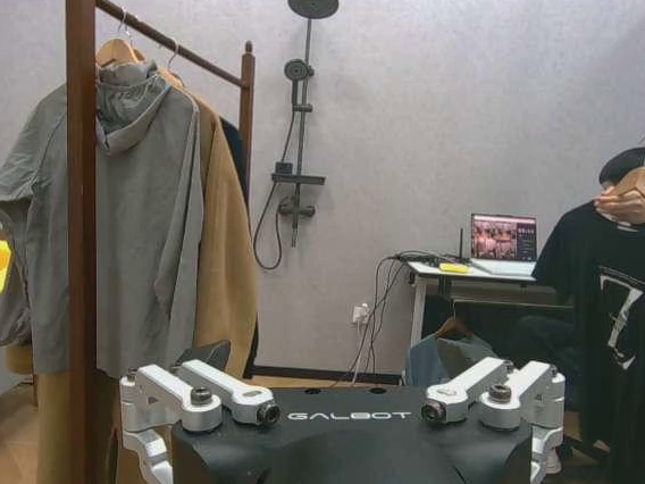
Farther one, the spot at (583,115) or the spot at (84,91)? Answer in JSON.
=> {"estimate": "spot at (583,115)"}
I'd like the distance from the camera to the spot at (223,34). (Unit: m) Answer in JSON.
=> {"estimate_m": 2.31}
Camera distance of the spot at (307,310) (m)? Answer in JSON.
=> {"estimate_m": 2.48}
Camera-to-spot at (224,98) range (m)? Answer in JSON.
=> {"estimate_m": 2.34}
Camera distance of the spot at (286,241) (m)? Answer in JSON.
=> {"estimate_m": 2.43}
